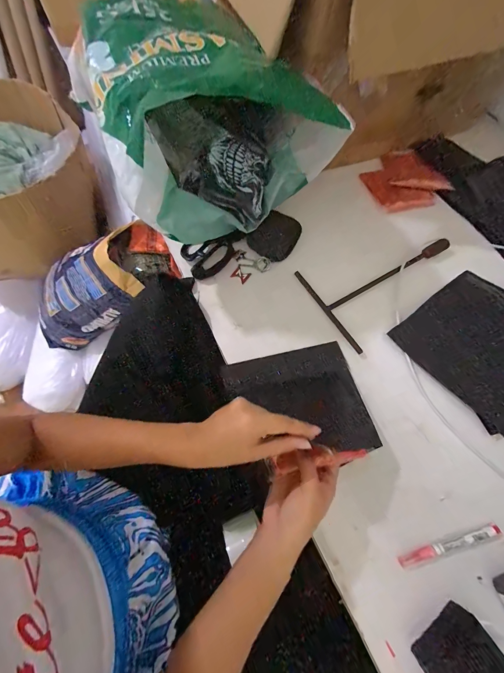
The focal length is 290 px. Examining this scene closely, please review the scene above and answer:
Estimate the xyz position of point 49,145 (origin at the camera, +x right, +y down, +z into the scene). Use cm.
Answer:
(-74.8, -71.0, 97.5)

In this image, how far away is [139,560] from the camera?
35.7 centimetres

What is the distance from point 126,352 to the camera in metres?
0.454

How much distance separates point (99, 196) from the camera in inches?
42.48

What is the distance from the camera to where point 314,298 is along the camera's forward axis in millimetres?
522

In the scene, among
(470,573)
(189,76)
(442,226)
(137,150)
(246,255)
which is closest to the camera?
(137,150)

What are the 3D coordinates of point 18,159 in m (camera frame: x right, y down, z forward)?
(-0.878, -0.669, 0.989)

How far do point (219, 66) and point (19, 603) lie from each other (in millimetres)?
570

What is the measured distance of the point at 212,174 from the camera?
0.459 metres

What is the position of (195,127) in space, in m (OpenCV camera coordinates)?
(-0.090, -0.331, 0.427)

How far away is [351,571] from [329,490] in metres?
0.112

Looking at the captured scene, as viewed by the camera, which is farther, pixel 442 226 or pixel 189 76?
pixel 442 226

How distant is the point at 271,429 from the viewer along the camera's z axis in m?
0.301

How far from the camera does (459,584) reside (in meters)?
0.389

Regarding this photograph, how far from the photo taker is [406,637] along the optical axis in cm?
36.6

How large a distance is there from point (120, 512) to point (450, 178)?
33.97 inches

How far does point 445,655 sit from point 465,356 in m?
0.367

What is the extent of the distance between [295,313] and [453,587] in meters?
0.402

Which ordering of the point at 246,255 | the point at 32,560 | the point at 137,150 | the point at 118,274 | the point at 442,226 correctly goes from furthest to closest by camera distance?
the point at 118,274, the point at 442,226, the point at 246,255, the point at 137,150, the point at 32,560

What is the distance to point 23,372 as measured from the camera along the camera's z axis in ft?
3.921

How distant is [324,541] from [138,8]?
0.799 meters

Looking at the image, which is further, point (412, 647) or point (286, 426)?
point (412, 647)

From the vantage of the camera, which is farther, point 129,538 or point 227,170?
point 227,170
